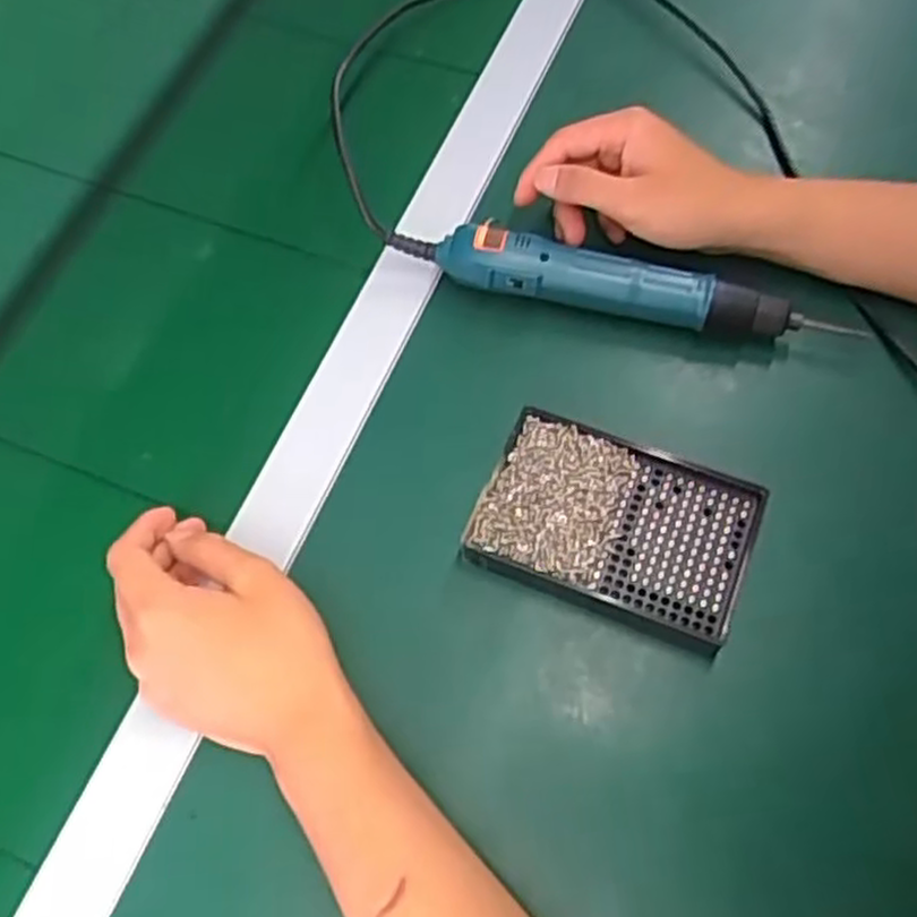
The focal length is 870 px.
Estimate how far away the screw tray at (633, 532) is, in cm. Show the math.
Edges: (486, 483), (744, 574)
Actual size parallel to the image plane ≈ 14.6 cm
Size in pixels = √((744 - 486)² + (574 - 483)²) = 274 px
Distance from the camera = focal length × actual size / size in pixels = 870 × 14.6 / 274 = 46.4 cm
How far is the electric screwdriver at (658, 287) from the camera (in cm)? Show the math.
Edges: (443, 238), (870, 335)
Actual size parallel to the image plane ≈ 26.2 cm
Size in pixels = √((870 - 443)² + (335 - 238)²) = 438 px
Distance from the camera = focal length × actual size / size in pixels = 870 × 26.2 / 438 = 52.0 cm
